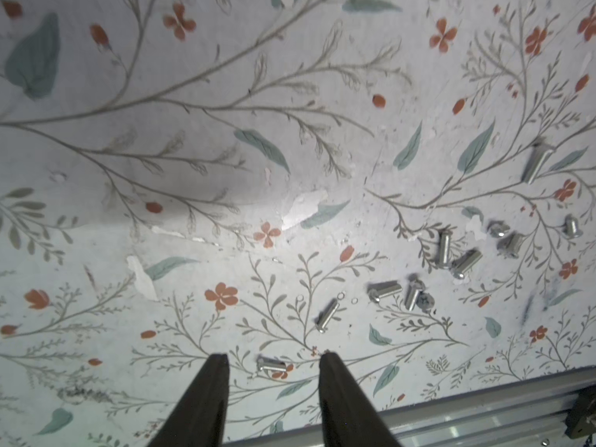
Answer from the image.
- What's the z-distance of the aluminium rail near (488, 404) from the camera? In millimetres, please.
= 276
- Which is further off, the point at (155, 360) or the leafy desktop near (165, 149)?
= point at (155, 360)
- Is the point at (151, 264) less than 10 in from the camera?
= yes
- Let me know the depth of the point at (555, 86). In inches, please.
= 6.4
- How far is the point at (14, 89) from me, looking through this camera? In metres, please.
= 0.100
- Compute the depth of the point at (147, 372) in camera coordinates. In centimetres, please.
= 16.5
